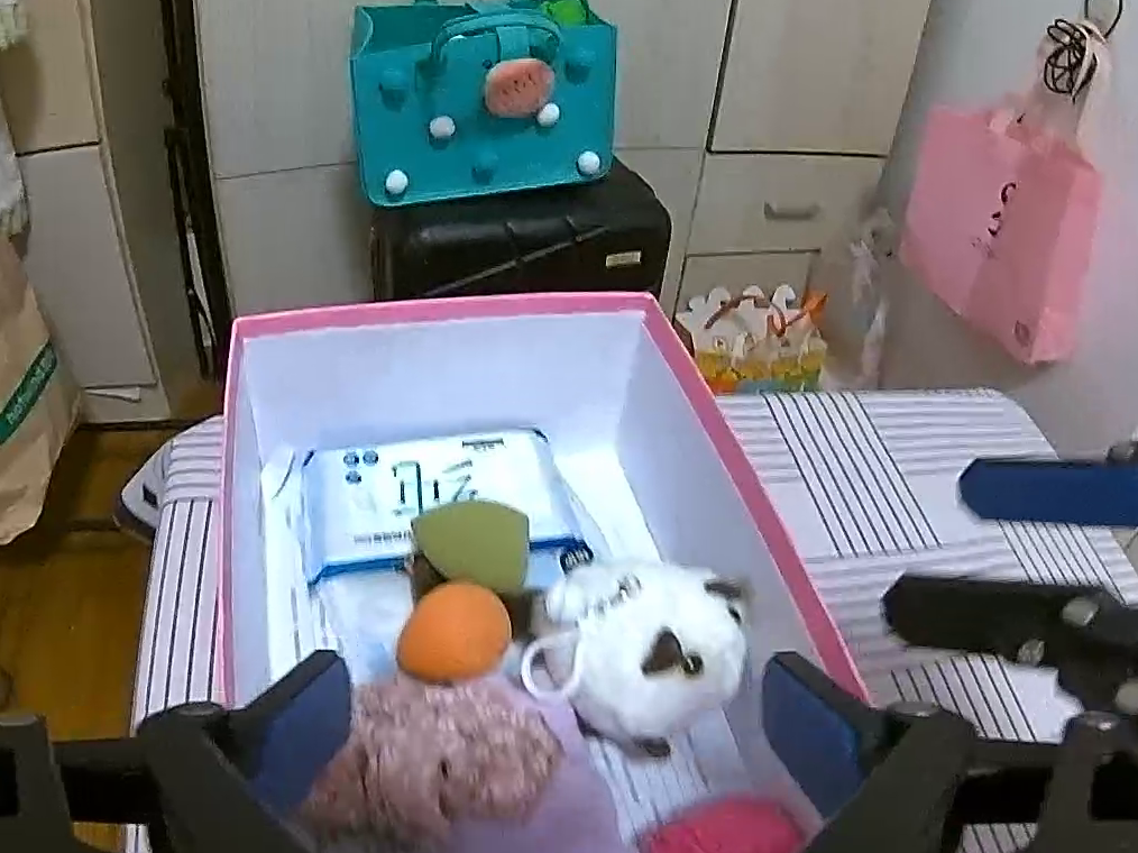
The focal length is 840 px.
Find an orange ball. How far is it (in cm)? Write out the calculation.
Location: (453, 633)
Edge pixels: (400, 633), (510, 633)
Apparent size = 510 - 400 = 110 px
Real size ≈ 4.3 cm
Depth = focal length · real size / apparent size = 840 · 4.3 / 110 = 32.8 cm
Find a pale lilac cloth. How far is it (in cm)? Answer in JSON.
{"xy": [538, 833], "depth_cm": 27.6}
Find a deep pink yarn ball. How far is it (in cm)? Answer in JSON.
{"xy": [723, 844], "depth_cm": 27.1}
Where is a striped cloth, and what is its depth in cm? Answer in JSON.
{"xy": [897, 474], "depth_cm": 48.6}
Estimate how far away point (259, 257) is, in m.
1.059
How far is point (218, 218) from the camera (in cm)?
101.1
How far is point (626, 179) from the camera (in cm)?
99.8
